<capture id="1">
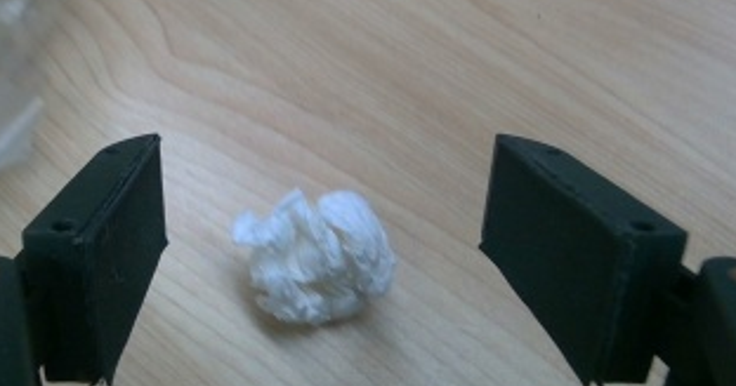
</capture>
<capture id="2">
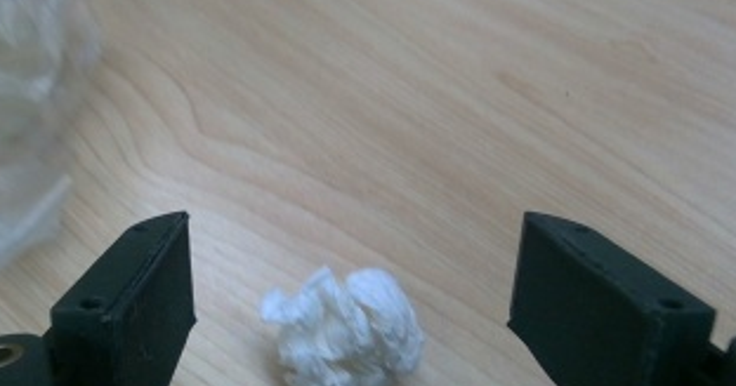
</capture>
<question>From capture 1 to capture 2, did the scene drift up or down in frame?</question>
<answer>Down</answer>
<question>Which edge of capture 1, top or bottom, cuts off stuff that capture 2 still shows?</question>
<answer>Top</answer>
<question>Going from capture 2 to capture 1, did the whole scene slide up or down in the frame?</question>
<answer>Up</answer>
